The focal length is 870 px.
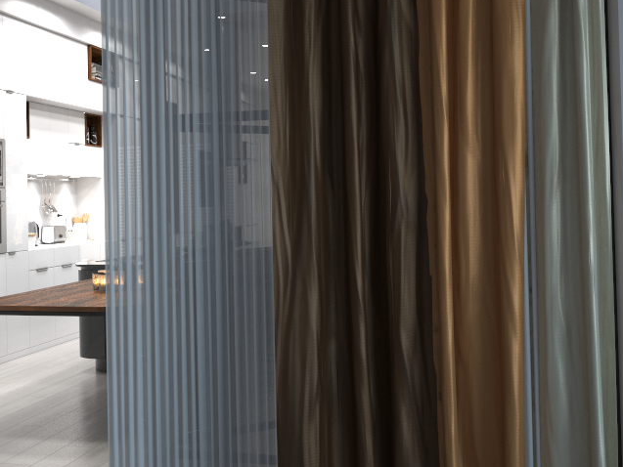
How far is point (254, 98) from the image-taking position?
7.64 feet

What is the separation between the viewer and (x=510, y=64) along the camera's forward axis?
2115 millimetres

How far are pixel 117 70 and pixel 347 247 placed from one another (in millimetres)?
835

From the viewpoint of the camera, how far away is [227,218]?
235 cm

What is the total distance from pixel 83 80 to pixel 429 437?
754 centimetres

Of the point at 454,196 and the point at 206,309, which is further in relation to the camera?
the point at 206,309

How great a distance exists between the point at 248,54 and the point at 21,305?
3.07 meters

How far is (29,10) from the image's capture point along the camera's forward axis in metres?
7.76

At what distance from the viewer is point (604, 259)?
2.15 metres

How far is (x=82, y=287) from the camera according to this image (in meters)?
5.85

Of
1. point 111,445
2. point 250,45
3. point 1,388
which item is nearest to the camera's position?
point 250,45

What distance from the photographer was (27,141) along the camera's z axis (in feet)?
27.0

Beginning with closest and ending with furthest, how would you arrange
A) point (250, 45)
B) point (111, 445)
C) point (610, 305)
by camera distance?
1. point (610, 305)
2. point (250, 45)
3. point (111, 445)

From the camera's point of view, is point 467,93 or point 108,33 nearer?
point 467,93

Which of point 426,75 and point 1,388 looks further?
point 1,388

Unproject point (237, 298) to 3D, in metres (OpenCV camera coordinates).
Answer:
(-0.20, 0.18, 2.35)

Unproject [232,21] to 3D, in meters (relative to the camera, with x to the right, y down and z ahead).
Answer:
(-0.22, -0.58, 2.33)

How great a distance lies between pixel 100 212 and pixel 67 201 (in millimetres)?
389

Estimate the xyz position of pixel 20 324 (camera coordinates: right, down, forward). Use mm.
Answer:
(-2625, 826, 7712)

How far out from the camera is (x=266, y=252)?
2.34m

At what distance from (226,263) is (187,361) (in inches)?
12.0

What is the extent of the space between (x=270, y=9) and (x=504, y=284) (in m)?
0.89

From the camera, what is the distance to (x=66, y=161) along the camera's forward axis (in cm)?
899
